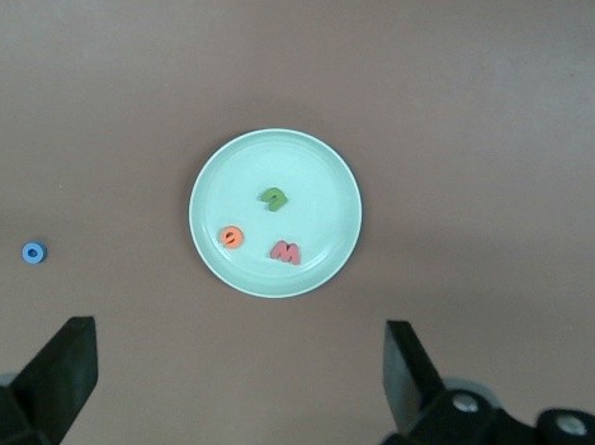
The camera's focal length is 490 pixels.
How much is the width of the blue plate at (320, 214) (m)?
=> Approx. 0.198 m
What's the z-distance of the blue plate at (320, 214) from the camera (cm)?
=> Approx. 58.2 cm
